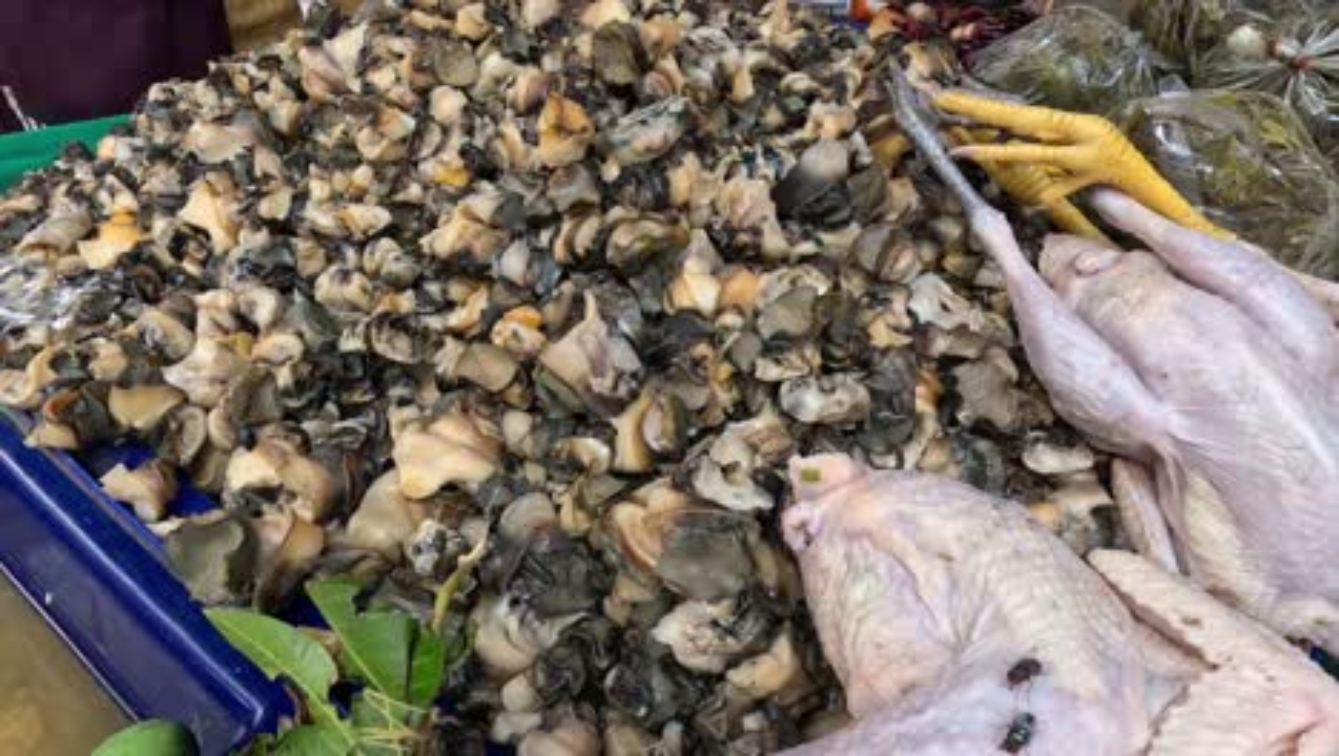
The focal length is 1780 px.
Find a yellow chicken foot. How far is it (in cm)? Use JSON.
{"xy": [1068, 158], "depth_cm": 74.9}
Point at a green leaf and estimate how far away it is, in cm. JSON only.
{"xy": [284, 660], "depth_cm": 59.2}
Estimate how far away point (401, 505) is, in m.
0.69
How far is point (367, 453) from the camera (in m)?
0.72
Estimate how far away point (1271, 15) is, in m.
0.97
